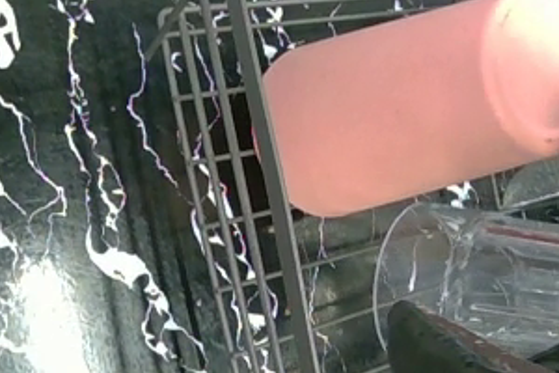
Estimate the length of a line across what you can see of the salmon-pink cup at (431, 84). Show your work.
Real size: about 6.5 cm
Edges: (412, 15), (458, 182)
Size in the image = sqrt((458 - 412)^2 + (182 - 15)^2) = 173 px
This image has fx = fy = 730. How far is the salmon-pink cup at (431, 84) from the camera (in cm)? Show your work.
Depth = focal length * real size / size in the image = 730 * 6.5 / 173 = 27.4 cm
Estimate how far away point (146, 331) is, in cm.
34.3
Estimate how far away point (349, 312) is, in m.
0.395
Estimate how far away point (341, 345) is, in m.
0.390
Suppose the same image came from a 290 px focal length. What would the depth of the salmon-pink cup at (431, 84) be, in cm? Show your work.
Depth = focal length * real size / size in the image = 290 * 6.5 / 173 = 10.9 cm
